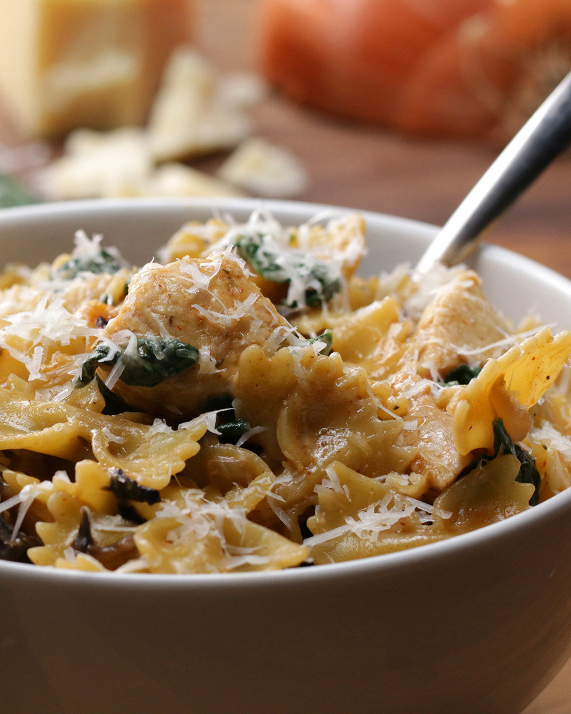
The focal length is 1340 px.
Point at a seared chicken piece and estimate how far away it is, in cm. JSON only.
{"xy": [197, 323], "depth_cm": 26.4}
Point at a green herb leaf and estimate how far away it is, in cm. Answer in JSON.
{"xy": [141, 361], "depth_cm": 25.4}
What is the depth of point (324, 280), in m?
0.307
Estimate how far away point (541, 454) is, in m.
0.274
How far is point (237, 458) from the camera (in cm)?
25.7
